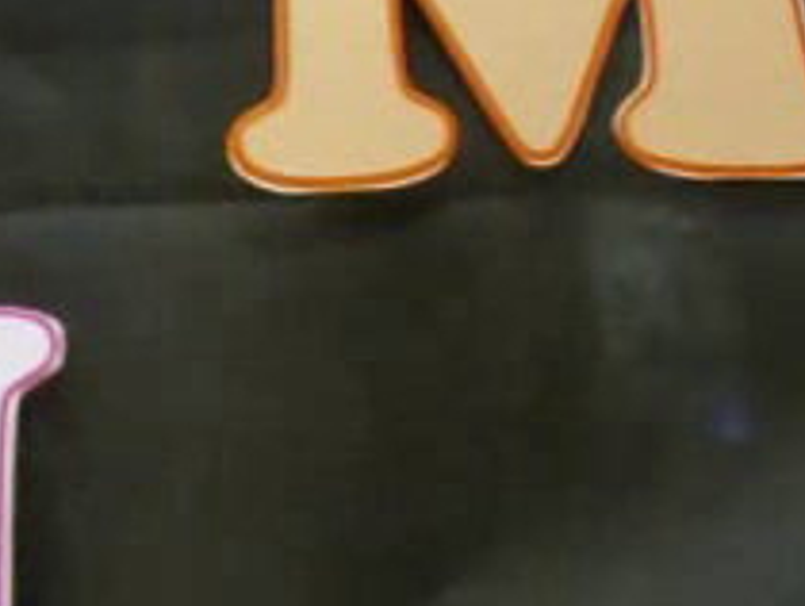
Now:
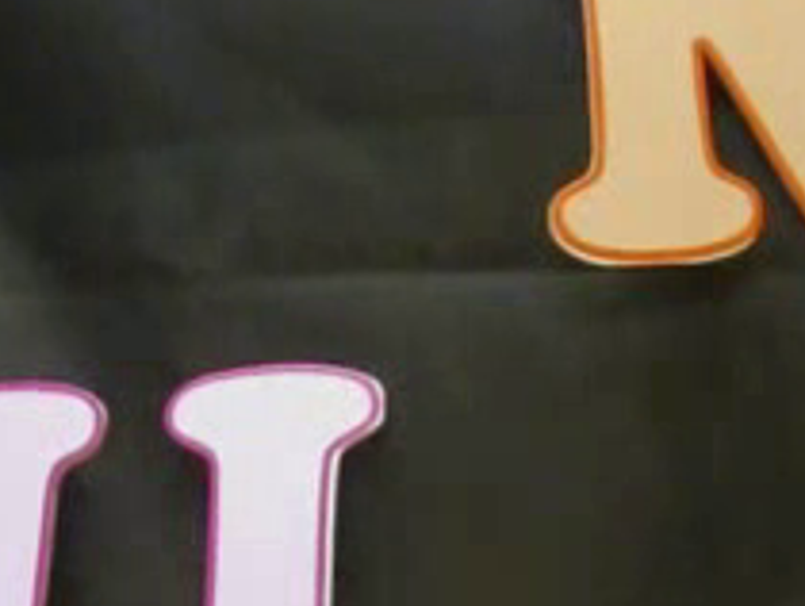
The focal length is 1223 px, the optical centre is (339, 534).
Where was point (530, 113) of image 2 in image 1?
[219, 40]
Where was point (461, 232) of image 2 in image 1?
[147, 165]
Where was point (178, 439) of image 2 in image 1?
out of view
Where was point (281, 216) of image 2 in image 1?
out of view
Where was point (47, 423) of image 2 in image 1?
out of view
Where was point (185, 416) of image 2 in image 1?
out of view
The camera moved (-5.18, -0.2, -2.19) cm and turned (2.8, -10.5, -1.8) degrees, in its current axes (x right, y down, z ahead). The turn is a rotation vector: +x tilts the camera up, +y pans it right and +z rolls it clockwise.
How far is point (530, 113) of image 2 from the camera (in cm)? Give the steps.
Match in image 1: (219, 40)
Lens distortion: too large to triangulate
Estimated depth ≈ 65.5 cm
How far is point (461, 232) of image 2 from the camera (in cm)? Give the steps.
Match in image 1: (147, 165)
Lens distortion: too large to triangulate
Estimated depth ≈ 66.4 cm
